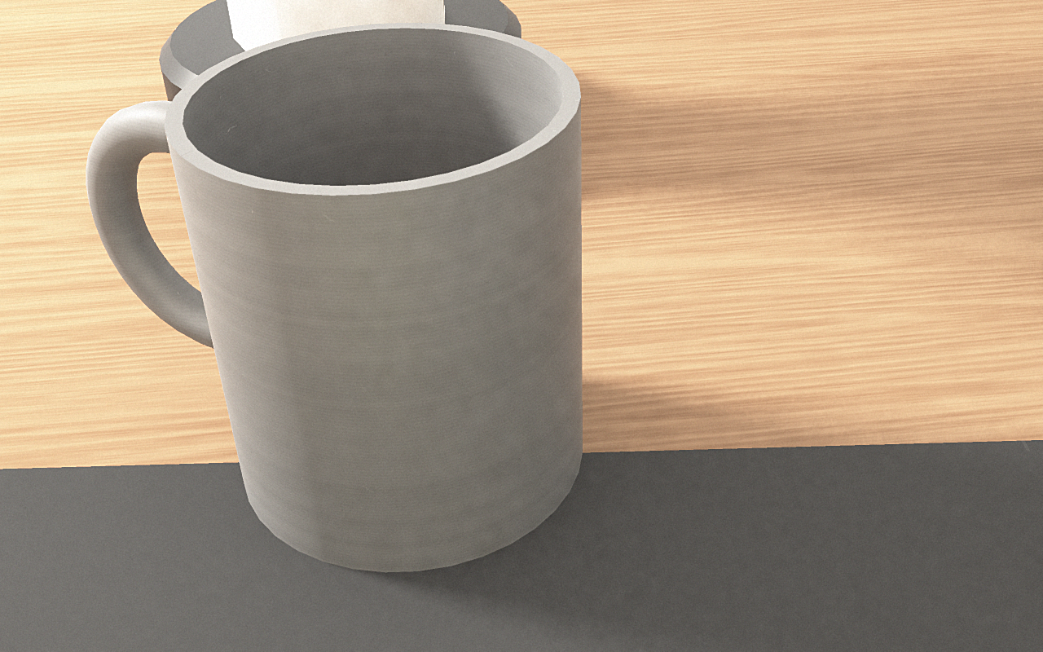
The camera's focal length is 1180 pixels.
| farther object (pixel (144, 385) | the mug at (376, 293)) | Pixel (144, 385) |
| measured distance the mug at (376, 293) to pixel (662, 262) | 13.9 cm |
| pixel (44, 261) z distance from camera | 32.1 cm |
| pixel (538, 573) depth estimate | 21.9 cm |
| farther from camera (pixel (561, 557) vs pixel (168, 179)) | Pixel (168, 179) |
| nearer the camera, pixel (662, 262) or pixel (455, 3) | Pixel (662, 262) |
